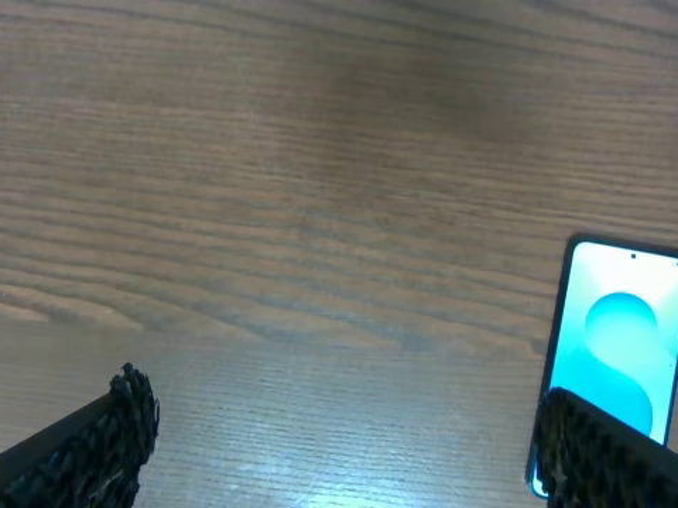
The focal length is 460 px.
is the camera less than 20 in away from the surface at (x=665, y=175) Yep.
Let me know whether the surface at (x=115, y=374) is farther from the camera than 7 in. Yep.
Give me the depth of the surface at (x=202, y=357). Approx. 11.2 in.
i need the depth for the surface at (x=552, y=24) Approx. 11.3 in.
